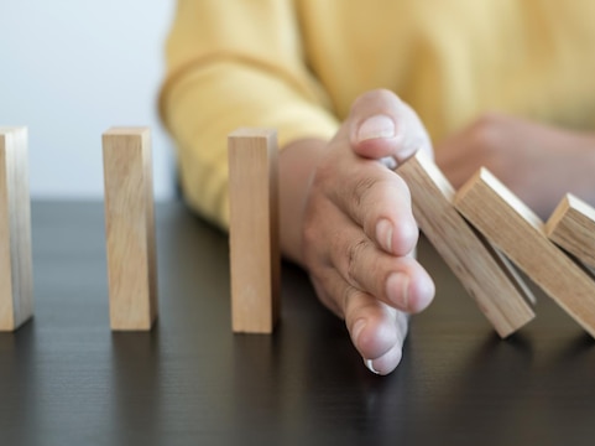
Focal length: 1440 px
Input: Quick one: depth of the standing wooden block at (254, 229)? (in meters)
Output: 0.535 m.
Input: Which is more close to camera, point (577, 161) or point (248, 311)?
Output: Point (248, 311).
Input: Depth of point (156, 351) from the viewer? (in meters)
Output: 0.507 m.
